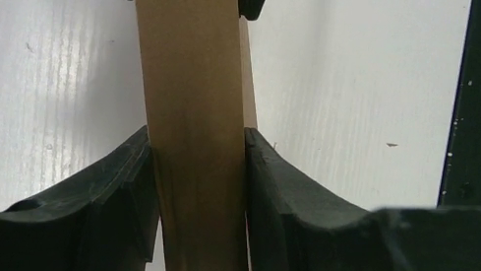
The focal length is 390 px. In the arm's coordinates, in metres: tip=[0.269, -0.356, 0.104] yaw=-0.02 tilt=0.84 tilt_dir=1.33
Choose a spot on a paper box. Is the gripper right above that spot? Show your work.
Paper box: pixel (192, 47)
Spot straight below the gripper: (202, 132)
Error right in the image ≈ -0.010 m
Error up in the image ≈ 0.032 m
Image right, in the arm's axes = (cos(yaw), sin(yaw)) = (cos(-0.02), sin(-0.02)) = (1.000, -0.020)
Image up, in the arm's axes = (-sin(yaw), cos(yaw)) = (0.020, 1.000)
Move = error right × image right + error up × image up = -0.010 × (1.000, -0.020) + 0.032 × (0.020, 1.000) = (-0.009, 0.032) m
Goal = tip + move = (0.269, -0.356) + (-0.009, 0.032) = (0.260, -0.324) m
Distance to move = √((-0.009)² + 0.032²) = 0.033 m
Lined up (within 0.02 m)? 0.033 ≥ 0.02, so no
